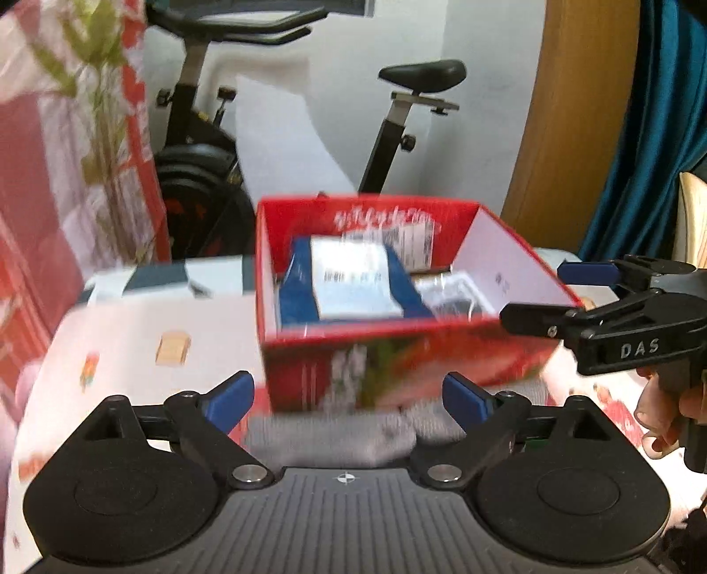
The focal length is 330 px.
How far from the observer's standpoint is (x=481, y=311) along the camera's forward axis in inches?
14.88

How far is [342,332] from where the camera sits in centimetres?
21.5

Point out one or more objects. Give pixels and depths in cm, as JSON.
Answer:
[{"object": "grey soft cloth", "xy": [336, 435], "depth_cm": 25.0}, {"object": "patterned white desk cover", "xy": [133, 336], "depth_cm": 34.9}]

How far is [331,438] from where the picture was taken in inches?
9.70

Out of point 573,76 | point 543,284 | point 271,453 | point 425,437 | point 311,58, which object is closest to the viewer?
point 271,453

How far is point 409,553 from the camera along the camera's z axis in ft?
0.124

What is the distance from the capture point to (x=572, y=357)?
0.381 m

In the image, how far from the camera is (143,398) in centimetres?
28.6

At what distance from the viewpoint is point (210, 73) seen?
0.846 metres

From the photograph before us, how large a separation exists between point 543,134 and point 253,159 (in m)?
0.715

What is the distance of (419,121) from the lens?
1109 millimetres

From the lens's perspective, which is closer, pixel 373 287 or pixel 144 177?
pixel 373 287

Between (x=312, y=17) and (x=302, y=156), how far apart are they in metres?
0.453

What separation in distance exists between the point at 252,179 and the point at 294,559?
0.847 metres

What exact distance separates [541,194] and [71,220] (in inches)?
38.19

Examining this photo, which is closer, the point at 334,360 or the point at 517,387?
the point at 334,360

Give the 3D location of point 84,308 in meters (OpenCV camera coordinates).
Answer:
(-0.387, 0.018, 0.370)

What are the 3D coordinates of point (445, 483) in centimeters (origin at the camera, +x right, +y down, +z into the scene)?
(1.9, 3.6, 5.4)
